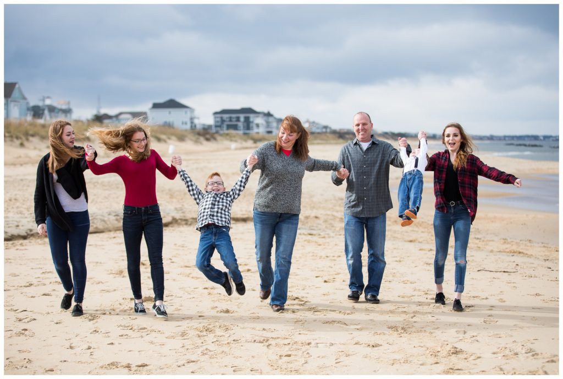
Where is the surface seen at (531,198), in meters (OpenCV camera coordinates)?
(7.44, 0.27, 16.33)

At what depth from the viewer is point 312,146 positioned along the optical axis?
5134 centimetres

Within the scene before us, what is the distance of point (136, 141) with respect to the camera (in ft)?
16.9

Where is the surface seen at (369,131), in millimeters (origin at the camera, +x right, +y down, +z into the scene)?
(915, -605, 5719)

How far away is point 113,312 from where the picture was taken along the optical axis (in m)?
5.49

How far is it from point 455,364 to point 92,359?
2734mm

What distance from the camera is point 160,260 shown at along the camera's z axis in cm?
530

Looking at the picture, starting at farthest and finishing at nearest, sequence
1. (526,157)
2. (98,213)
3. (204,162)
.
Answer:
(526,157) > (204,162) > (98,213)

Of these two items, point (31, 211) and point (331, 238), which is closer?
point (331, 238)

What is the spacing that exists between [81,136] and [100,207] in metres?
7.66

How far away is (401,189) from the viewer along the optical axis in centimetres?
539

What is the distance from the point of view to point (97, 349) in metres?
4.43

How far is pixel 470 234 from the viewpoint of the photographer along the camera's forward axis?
34.9 ft

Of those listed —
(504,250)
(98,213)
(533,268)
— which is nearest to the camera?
(533,268)

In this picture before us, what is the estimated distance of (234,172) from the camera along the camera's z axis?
74.6 ft

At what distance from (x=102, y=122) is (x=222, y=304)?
168ft

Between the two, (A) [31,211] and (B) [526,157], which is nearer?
(A) [31,211]

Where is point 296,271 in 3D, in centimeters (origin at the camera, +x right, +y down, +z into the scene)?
(20, 110, 737)

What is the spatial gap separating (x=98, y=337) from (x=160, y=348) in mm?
654

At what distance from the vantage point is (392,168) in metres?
27.0

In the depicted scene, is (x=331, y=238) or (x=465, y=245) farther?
(x=331, y=238)

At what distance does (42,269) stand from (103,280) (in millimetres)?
1020

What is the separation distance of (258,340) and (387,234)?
238 inches
